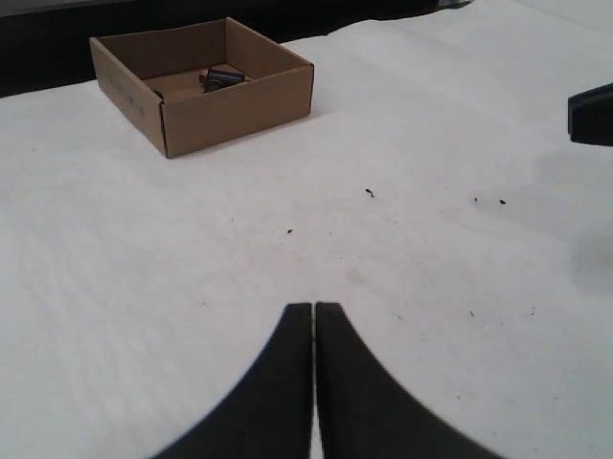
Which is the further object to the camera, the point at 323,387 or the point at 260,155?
the point at 260,155

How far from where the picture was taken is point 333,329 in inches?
3.90

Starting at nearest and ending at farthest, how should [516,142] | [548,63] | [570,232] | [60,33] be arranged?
[570,232]
[516,142]
[60,33]
[548,63]

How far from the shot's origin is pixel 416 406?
0.073 m

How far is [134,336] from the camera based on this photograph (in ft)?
0.820

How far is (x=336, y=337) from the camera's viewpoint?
0.314 ft

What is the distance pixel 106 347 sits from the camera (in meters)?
0.244

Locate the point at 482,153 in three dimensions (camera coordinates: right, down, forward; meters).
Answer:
(0.156, -0.050, 0.423)

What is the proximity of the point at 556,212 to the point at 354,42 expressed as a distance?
36.3cm

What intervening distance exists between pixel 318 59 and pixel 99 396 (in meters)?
0.449

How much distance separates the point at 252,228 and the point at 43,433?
16.3 centimetres

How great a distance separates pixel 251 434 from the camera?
0.212ft

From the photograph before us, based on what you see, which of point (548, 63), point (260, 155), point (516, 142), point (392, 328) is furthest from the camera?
point (548, 63)

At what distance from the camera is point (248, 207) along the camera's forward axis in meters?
0.341

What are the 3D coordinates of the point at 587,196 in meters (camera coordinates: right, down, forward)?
(0.224, -0.010, 0.381)

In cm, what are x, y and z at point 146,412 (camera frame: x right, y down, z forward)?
(-7.4, 9.3, 21.9)

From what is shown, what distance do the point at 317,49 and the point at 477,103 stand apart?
0.210m

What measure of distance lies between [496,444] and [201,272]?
7.10 inches

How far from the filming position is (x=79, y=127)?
40.8cm

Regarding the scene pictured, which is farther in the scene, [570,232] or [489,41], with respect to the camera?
[489,41]

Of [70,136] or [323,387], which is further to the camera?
[70,136]

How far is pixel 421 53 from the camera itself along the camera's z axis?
1.993 feet
